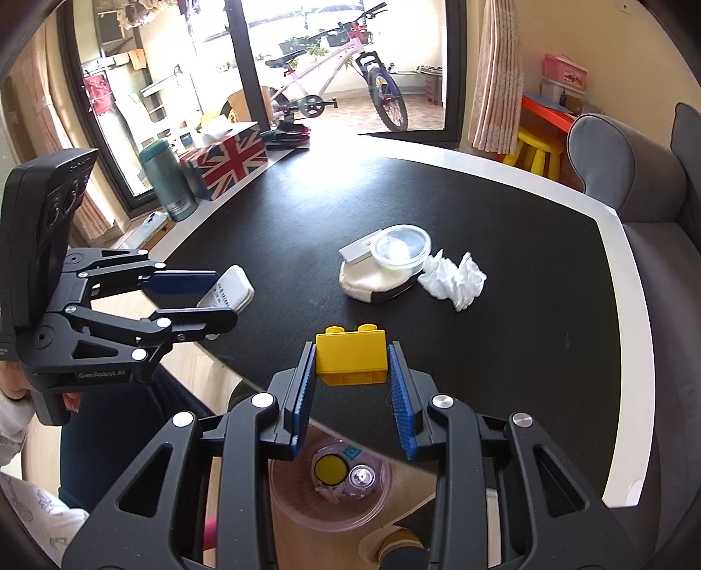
Query: Which has the larger distance to the camera, the spot at pixel (570,211) or the brick located at (352,358)?
Result: The spot at pixel (570,211).
Query: At what distance from the camera does the spot at pixel (400,239) appear?
Result: 0.272 m.
Query: Would you say the spot at pixel (437,172) lies more than 0.2 m from where the camera is? (Y/N)
Result: Y.
